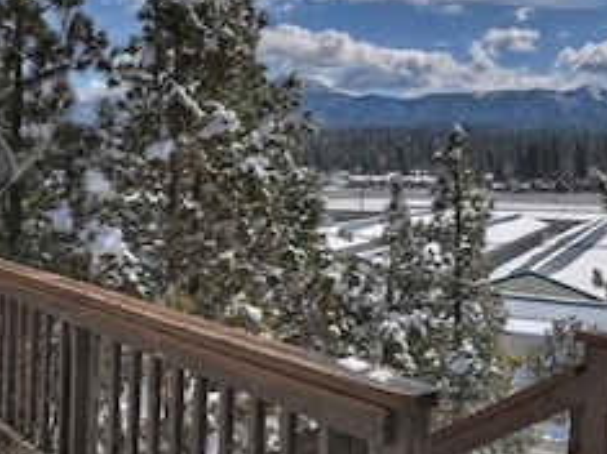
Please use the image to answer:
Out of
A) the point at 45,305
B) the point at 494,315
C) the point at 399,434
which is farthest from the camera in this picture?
the point at 494,315

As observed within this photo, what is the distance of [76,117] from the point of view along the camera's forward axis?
37.2ft

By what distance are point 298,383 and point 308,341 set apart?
39.6 feet

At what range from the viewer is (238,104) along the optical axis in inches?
491

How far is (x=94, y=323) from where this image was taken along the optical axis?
10.00 feet

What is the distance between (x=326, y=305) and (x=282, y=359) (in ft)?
39.8

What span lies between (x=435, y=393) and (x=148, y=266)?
977cm

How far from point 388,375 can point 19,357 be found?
2.26 m

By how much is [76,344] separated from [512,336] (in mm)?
32438

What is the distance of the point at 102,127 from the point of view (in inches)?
451

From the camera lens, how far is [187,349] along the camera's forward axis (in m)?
2.55

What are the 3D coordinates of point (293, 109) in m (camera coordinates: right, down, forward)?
(-0.20, -2.30, 16.85)

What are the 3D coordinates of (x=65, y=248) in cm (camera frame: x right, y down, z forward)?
(-299, 28, 1083)

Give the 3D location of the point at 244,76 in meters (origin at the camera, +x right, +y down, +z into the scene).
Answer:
(-0.83, -2.10, 11.96)

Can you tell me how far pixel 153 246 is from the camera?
11494mm

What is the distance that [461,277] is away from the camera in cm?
2213

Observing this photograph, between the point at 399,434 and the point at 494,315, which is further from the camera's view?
the point at 494,315

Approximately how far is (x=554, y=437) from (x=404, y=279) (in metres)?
10.9

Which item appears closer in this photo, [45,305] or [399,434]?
[399,434]

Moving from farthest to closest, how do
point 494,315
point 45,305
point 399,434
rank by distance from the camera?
point 494,315 > point 45,305 > point 399,434

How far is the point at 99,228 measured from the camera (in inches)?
424

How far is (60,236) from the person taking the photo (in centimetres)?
1084
